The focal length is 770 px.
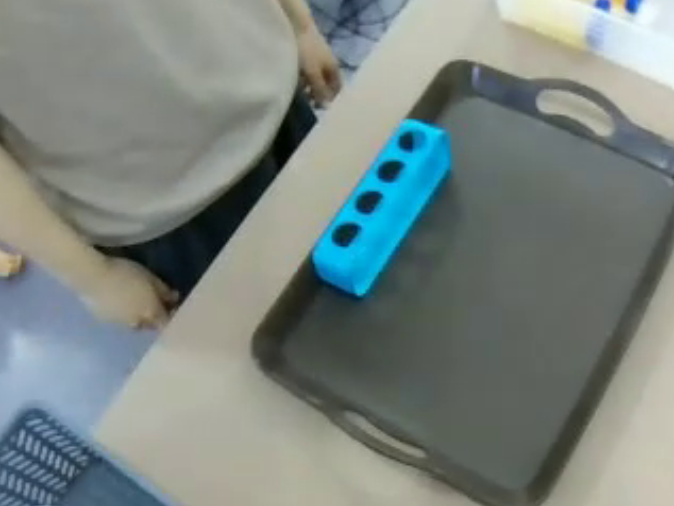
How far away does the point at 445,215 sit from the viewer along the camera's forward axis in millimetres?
733

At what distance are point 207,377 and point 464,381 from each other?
23.3cm

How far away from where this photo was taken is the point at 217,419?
67.2 cm

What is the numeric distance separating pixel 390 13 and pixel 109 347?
120.5 cm

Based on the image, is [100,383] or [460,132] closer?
[460,132]

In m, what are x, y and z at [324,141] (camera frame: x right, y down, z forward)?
(-0.012, -0.117, 0.806)

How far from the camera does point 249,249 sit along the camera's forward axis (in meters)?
0.754

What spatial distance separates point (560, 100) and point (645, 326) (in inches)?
9.98

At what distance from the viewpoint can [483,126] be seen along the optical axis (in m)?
0.778

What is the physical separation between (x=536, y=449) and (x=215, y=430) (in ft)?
0.920

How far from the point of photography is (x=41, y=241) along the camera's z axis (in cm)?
74.4

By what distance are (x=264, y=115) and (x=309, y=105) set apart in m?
0.165

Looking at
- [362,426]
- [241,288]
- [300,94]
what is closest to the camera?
[362,426]

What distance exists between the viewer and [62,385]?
1766mm

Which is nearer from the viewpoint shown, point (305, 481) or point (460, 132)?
point (305, 481)

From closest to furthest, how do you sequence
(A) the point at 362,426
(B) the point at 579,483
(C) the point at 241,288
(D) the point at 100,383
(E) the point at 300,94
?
(B) the point at 579,483, (A) the point at 362,426, (C) the point at 241,288, (E) the point at 300,94, (D) the point at 100,383

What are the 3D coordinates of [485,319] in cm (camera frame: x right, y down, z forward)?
(13.2, 5.7, 67.3)

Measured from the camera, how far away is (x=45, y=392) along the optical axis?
176.7 cm

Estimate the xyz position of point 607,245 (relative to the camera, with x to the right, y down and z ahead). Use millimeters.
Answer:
(250, -12, 689)

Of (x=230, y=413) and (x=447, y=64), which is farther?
(x=447, y=64)

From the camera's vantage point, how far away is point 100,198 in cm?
76.7

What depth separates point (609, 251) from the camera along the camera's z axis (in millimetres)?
686

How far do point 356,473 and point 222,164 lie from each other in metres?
0.361
